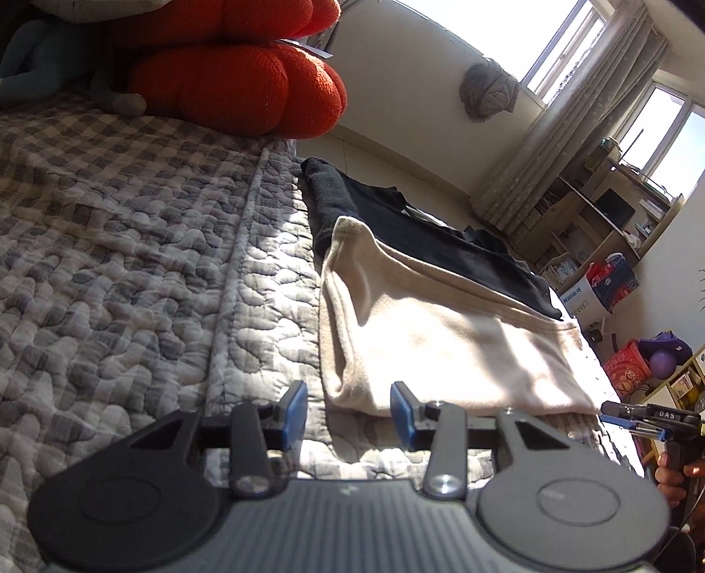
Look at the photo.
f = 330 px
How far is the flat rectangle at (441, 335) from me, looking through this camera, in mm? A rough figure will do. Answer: Roughly 256 millimeters from the viewpoint.
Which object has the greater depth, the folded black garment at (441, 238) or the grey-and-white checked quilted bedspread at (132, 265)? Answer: The folded black garment is deeper.
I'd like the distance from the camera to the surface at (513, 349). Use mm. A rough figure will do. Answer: The camera is 294 millimeters from the surface at (513, 349).
